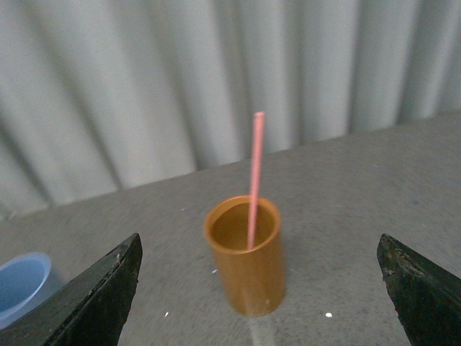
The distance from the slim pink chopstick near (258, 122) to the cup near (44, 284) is 0.269 metres.
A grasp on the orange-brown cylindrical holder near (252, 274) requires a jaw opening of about 0.073 metres.
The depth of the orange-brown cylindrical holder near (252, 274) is 0.290 metres.
